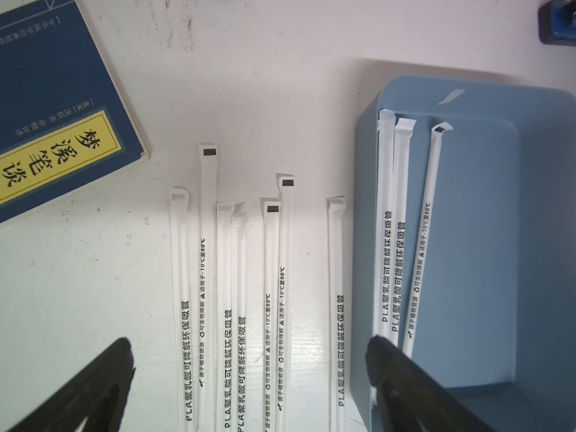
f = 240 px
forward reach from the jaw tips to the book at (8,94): 12.9 cm.
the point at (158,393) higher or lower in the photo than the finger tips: Lower.
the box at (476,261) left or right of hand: Right.
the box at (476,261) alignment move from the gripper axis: 20.6 cm right / 5.2 cm down.
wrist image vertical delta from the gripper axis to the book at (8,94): 8.1 cm up.
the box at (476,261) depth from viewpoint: 22.6 cm.
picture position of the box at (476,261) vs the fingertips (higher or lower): Higher.
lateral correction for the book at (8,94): 17.8 cm left.
